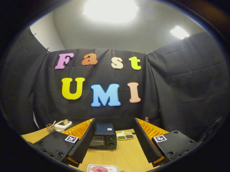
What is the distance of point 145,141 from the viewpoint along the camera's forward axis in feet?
0.21

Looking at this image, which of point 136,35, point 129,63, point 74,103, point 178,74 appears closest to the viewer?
point 178,74

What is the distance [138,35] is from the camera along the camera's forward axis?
5.404 feet

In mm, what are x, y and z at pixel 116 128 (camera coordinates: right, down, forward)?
(17, 581, 811)

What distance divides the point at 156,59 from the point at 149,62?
18.4 centimetres

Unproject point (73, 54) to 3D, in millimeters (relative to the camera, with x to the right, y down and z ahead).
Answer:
(-680, -611, 1067)

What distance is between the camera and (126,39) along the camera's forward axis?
5.929ft

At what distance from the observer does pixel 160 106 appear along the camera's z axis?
0.79 meters

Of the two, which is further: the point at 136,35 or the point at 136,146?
the point at 136,35

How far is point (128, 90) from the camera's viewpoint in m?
1.00

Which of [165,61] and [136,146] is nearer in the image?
[136,146]

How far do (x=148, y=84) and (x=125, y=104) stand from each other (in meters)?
0.46

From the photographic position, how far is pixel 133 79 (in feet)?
3.51

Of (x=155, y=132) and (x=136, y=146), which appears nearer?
(x=155, y=132)

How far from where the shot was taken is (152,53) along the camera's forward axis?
1133mm

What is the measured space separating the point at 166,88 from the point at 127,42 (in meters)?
1.84

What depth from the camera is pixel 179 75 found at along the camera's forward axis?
64.5cm

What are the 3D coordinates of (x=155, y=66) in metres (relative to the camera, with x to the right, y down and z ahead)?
(0.608, -0.344, 1.024)

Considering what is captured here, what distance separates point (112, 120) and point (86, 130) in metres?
0.85

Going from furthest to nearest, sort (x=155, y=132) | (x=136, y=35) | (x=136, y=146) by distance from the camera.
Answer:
(x=136, y=35), (x=136, y=146), (x=155, y=132)

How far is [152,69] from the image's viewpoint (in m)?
1.09

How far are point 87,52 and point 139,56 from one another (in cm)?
89.7

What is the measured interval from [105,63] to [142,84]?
634mm
